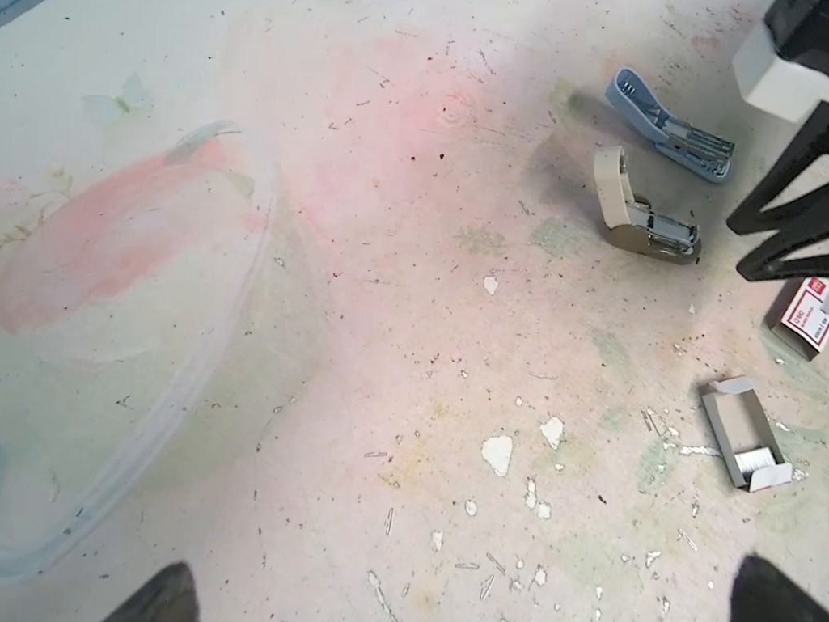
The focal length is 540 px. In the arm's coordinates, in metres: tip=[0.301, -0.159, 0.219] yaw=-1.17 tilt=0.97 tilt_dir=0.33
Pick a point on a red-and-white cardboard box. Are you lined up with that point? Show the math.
Red-and-white cardboard box: at (813, 303)
Spot straight below the gripper: (412, 587)
Gap right in the picture ~ 0.262 m
Gap up in the picture ~ 0.154 m
Picture right, in the arm's axes = (cos(yaw), sin(yaw)) = (cos(-1.17), sin(-1.17)) = (0.390, -0.921)
Picture up, in the arm's axes = (-sin(yaw), cos(yaw)) = (0.921, 0.390)
Move = gap right * picture right + gap up * picture up = 0.262 * (0.390, -0.921) + 0.154 * (0.921, 0.390) = (0.244, -0.181) m
Goal = tip + move = (0.301, -0.159) + (0.244, -0.181) = (0.545, -0.340) m
Length of the move = sqrt(0.244**2 + (-0.181)**2) = 0.304 m
Lined up (within 0.02 m)? 0.304 >= 0.02, so no
